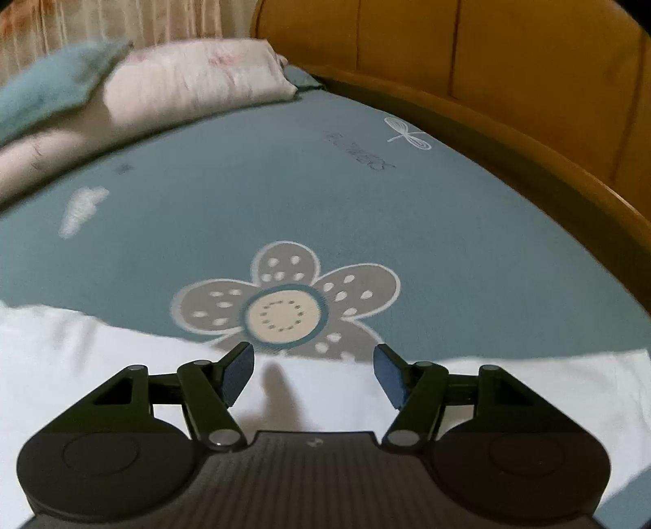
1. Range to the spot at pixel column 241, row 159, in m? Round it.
around 0.37 m
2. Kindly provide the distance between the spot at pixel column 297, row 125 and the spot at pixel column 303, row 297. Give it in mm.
around 363 mm
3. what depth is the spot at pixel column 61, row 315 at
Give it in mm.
around 192 mm
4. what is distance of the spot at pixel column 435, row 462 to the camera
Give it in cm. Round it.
around 5 cm
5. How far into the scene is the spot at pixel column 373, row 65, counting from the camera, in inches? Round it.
around 18 in
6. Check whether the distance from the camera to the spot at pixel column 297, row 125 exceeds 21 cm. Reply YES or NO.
YES
